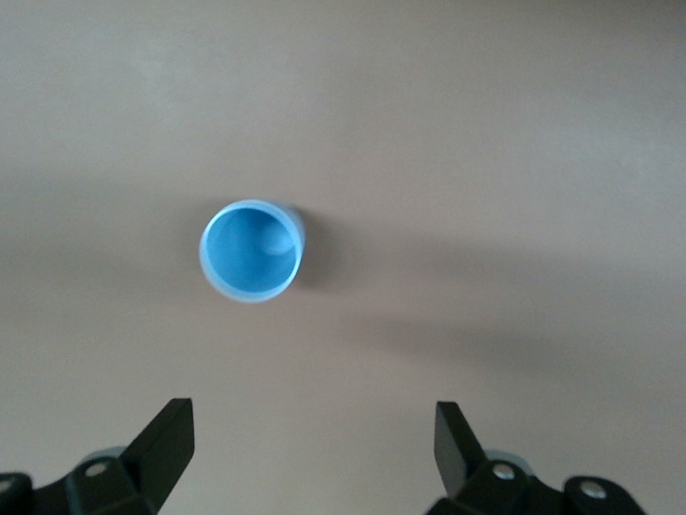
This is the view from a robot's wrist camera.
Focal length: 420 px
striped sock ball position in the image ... striped sock ball not visible
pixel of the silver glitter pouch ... no silver glitter pouch visible
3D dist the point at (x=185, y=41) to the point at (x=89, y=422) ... 44.1 centimetres
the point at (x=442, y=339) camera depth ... 45.3 centimetres
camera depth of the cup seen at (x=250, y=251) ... 40.9 centimetres
